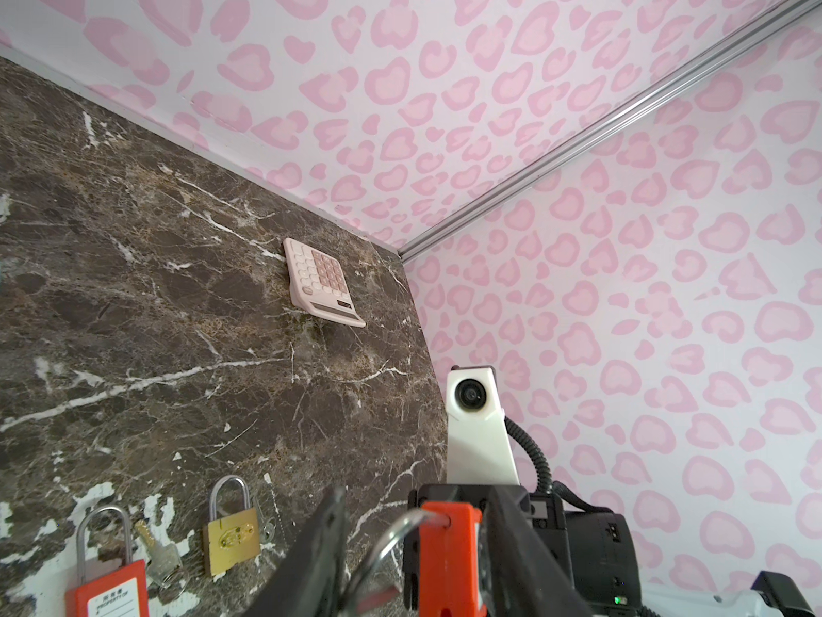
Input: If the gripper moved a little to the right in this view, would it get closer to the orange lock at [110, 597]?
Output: no
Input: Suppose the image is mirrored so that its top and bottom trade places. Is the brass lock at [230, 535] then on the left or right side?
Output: left
